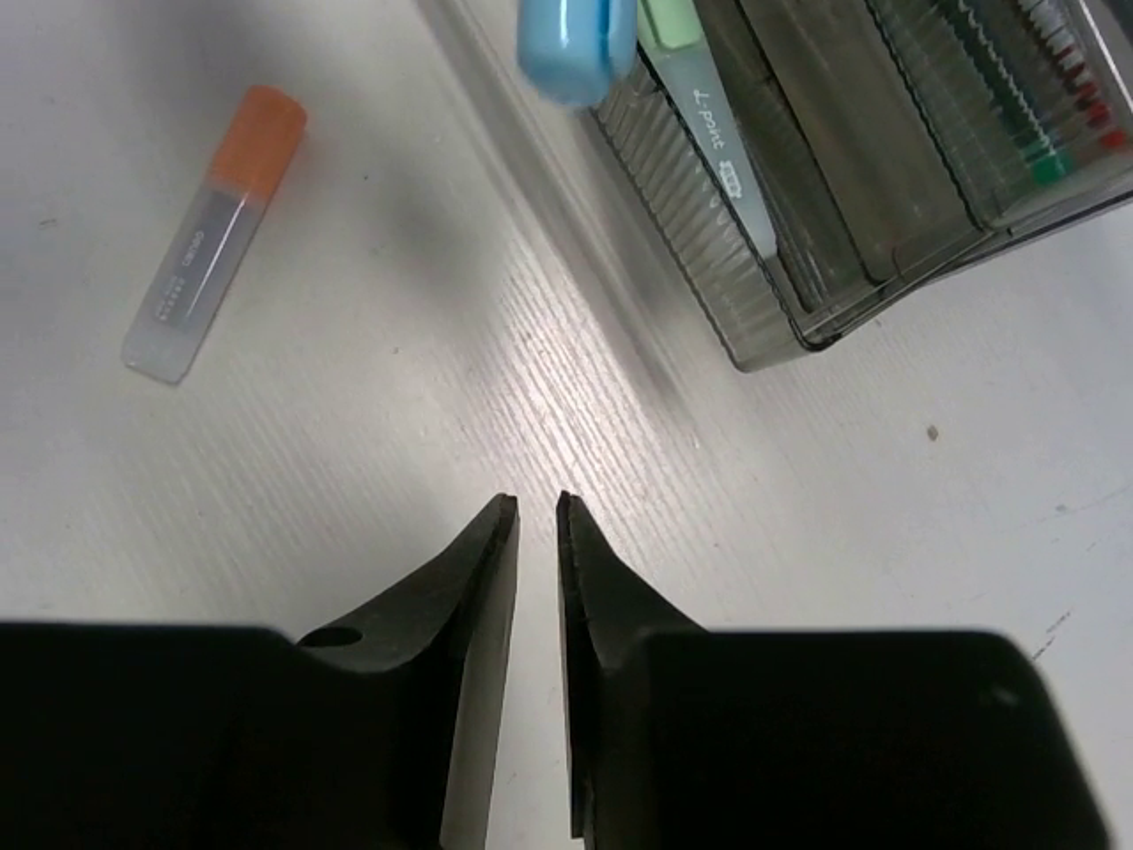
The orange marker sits 25.6 cm from the camera.
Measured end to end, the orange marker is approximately 11.8 cm.
